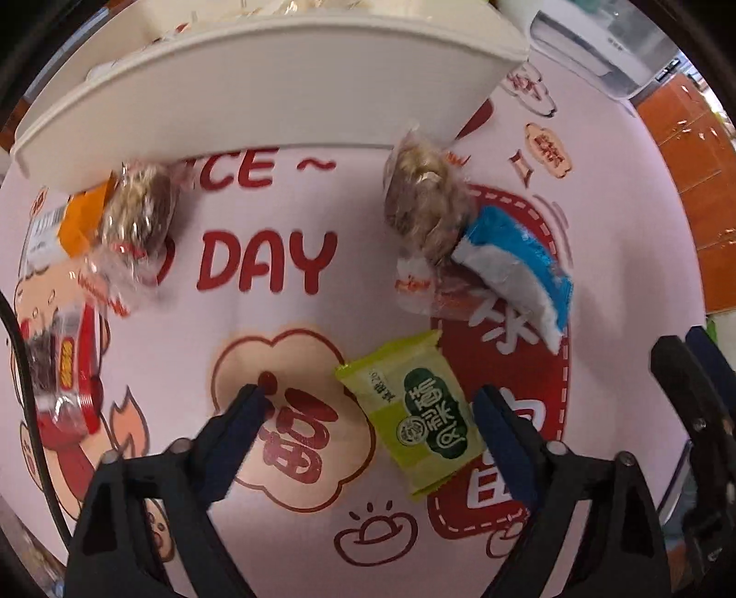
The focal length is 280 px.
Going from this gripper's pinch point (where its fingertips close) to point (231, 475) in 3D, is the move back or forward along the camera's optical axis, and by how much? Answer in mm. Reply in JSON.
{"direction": "back", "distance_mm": 58}

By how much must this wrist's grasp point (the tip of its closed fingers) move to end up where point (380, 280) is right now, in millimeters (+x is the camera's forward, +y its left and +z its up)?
(3, -7, 49)

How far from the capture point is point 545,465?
0.059 metres

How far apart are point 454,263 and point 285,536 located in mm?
170

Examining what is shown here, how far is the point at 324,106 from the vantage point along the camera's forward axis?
104 mm

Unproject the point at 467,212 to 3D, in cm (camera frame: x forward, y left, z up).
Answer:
(12.3, -4.8, 4.7)

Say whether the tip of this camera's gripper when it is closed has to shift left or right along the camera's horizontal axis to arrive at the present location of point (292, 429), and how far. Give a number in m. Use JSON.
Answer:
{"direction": "left", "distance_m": 0.033}

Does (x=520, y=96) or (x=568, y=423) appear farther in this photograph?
(x=520, y=96)

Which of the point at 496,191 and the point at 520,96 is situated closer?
the point at 496,191

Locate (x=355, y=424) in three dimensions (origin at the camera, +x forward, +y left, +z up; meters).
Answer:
(0.123, 0.005, -0.052)

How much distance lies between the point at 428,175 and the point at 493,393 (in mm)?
93

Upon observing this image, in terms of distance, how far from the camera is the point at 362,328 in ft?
0.424

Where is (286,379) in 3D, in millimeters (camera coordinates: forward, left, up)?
(122, 36, -30)

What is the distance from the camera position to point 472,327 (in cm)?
13.6

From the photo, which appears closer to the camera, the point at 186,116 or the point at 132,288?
the point at 186,116

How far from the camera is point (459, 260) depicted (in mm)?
120

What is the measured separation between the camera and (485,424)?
96 millimetres

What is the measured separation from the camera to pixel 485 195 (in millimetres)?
148

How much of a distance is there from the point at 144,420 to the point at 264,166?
153 mm

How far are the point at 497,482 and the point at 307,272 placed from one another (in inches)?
6.02

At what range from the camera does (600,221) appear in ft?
0.538

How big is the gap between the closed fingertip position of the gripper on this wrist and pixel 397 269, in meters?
0.056

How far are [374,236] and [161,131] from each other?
0.130m

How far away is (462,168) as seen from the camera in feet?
0.490

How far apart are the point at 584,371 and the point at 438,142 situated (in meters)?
0.170

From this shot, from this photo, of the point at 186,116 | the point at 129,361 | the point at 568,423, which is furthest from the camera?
the point at 568,423

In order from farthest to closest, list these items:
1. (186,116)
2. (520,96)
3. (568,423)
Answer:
(520,96), (568,423), (186,116)
